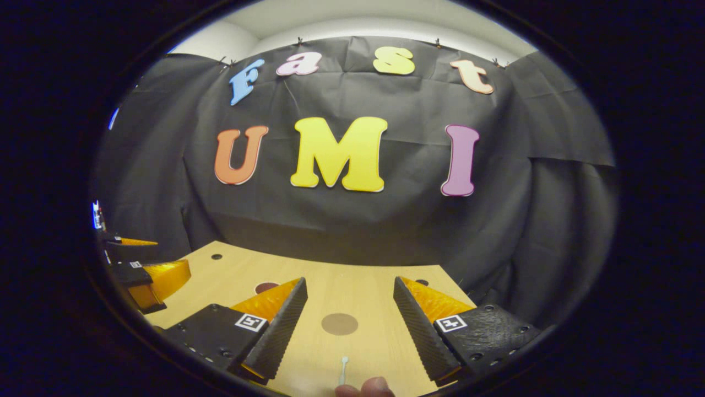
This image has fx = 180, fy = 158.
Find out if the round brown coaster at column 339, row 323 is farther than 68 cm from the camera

No.

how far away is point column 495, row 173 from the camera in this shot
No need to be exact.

56 cm.

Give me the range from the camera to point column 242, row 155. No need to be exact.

63 cm.

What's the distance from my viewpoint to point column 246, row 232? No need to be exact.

67 cm.

